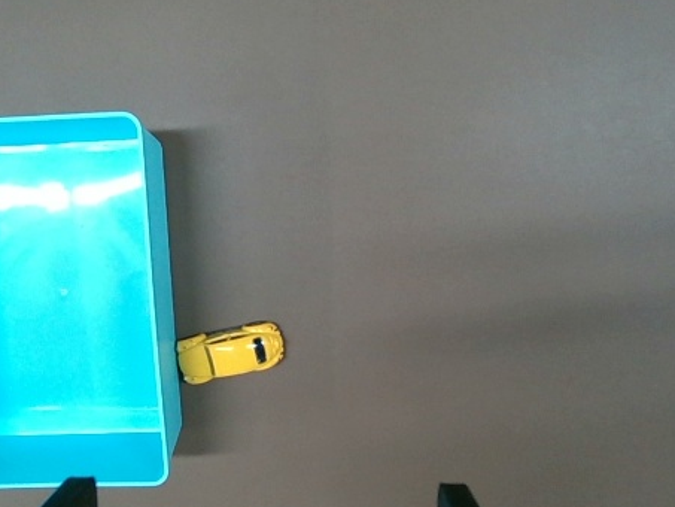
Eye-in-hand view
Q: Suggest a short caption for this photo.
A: Toy car beside a plastic bin
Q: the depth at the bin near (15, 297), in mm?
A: approximately 568 millimeters
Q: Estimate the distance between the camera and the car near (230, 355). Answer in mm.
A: approximately 552 millimeters
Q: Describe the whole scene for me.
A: A bright blue plastic bin, cut off by the left edge of the photo, sits on a plain grey-brown surface with a small yellow toy car right next to it. The rest of the surface is empty apart from soft shadows. Two dark gripper tips poke in at the bottom edge.
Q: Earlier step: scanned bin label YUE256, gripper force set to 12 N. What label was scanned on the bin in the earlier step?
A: The scanned bin label was YUE256.
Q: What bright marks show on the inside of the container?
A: White, shiny light reflections
